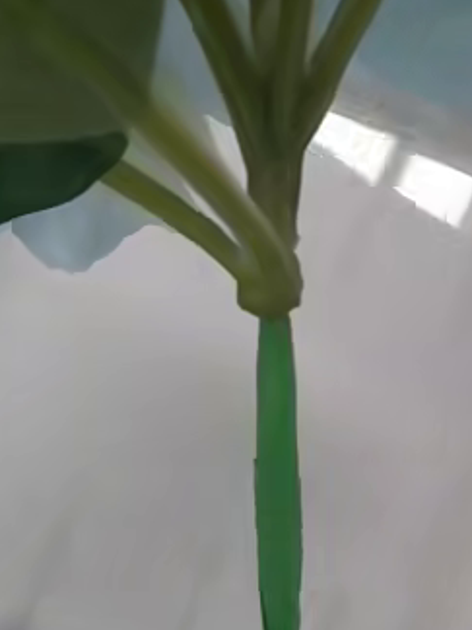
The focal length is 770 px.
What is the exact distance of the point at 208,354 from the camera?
0.988ft

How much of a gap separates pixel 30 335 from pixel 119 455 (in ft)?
0.192

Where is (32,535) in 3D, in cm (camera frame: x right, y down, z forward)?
(-7.7, 8.4, 29.2)

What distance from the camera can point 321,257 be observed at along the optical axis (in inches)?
12.04

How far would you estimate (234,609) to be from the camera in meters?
0.287

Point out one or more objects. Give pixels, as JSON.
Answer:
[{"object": "blue-headed stem", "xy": [278, 498]}]

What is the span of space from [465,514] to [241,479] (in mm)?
89

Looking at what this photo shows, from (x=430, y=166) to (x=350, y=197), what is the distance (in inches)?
1.40

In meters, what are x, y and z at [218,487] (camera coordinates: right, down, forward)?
(-0.007, 0.067, 0.294)

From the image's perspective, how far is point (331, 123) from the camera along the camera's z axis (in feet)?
1.028

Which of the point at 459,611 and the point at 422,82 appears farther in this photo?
the point at 422,82

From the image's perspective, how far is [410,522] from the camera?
0.291 m

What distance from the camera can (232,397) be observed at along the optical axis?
299mm

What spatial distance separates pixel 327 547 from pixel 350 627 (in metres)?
0.032

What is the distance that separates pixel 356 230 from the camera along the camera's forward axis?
30.7 centimetres

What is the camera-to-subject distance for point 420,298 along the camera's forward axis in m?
0.303
